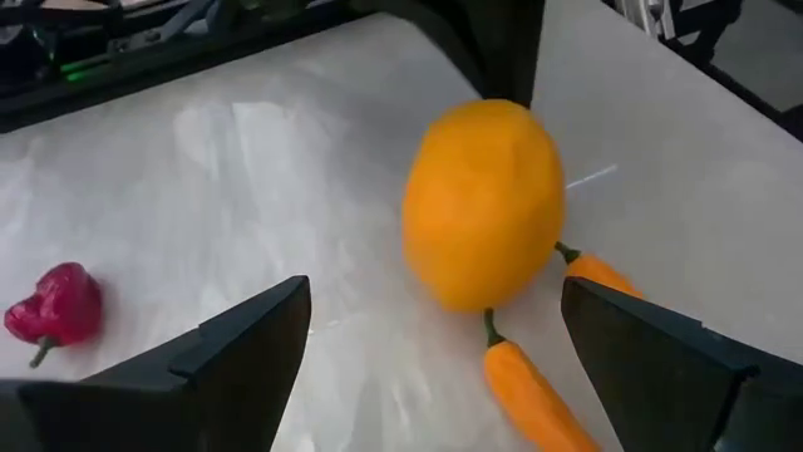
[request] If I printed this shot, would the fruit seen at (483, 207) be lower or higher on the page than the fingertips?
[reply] higher
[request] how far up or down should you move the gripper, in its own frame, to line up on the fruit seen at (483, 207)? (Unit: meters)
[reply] 0.021 m up
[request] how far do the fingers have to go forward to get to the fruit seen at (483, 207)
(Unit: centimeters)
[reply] 1.6 cm
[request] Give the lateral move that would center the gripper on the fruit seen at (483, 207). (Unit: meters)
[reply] 0.012 m right
